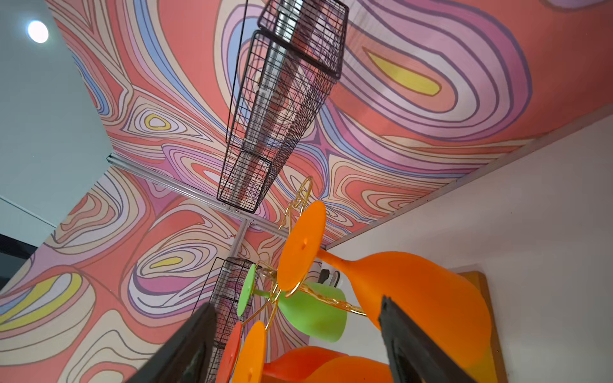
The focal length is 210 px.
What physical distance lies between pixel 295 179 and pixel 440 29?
1.543ft

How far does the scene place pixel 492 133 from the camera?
39.2 cm

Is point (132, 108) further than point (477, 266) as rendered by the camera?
Yes

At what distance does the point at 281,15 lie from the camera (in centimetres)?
30.4

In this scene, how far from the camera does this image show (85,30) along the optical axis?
0.482 m

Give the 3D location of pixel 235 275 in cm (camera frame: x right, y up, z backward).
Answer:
(-22.5, -30.5, -82.5)

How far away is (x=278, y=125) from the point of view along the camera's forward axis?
52.5cm

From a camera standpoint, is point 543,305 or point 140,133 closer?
point 543,305

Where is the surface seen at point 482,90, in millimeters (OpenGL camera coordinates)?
(307, 153, -347)

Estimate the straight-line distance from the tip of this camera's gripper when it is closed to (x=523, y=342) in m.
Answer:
0.381

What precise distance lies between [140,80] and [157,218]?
480 millimetres

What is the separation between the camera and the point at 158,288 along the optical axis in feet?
2.436

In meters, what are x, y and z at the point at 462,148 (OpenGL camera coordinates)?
(0.340, 0.081, -0.431)

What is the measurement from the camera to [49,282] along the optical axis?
2.141 ft

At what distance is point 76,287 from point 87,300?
52 millimetres

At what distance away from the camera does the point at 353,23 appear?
332 mm

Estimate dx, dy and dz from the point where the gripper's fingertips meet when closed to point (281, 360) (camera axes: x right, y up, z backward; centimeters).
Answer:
(-1.5, -15.7, -18.6)

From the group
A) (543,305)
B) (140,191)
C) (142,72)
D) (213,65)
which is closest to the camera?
(543,305)

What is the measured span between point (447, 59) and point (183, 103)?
22.85 inches

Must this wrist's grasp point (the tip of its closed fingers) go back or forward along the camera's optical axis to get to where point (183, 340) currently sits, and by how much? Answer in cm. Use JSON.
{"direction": "back", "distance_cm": 2.3}

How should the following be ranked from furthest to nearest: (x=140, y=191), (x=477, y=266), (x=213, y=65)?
(x=140, y=191) → (x=213, y=65) → (x=477, y=266)

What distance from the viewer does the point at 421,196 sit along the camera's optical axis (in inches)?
22.38

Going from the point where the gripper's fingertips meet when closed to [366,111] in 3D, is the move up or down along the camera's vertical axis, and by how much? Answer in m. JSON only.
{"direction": "up", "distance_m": 0.203}

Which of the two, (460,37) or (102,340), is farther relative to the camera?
(102,340)

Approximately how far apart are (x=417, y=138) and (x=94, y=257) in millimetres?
1013

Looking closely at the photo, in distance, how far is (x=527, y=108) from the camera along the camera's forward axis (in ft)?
1.136

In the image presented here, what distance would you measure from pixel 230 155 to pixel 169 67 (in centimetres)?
25.8
